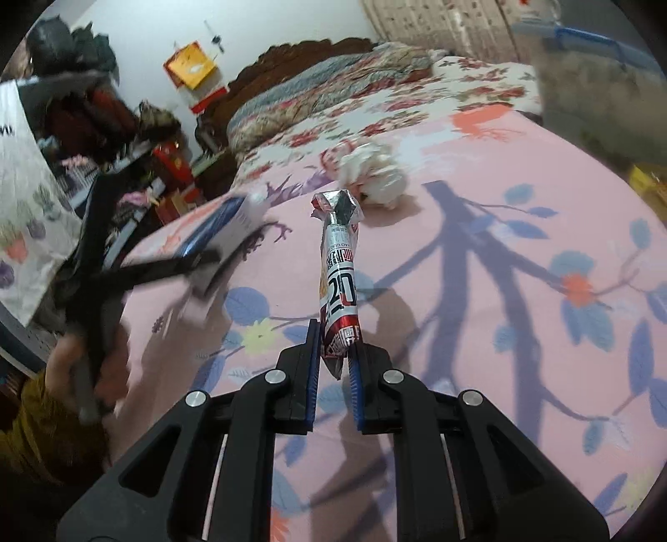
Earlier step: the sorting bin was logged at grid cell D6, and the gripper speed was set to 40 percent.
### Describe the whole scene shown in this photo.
A black gripper with blue tips holds a shiny printed wrapper above a pink surface decorated with blue branches and leaves. On the left, a hand holds another dark gripper-like tool near a blurry packet, and a crumpled white item lies farther back. Behind are a bed with floral bedding, cluttered shelves and a patterned curtain.

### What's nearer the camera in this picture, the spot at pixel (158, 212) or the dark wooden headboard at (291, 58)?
The spot at pixel (158, 212).

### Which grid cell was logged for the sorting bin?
Grid cell D6

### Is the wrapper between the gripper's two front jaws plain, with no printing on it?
No, it has printing on it.

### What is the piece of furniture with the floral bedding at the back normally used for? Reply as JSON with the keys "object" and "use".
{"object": "bed", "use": "sleeping or resting"}

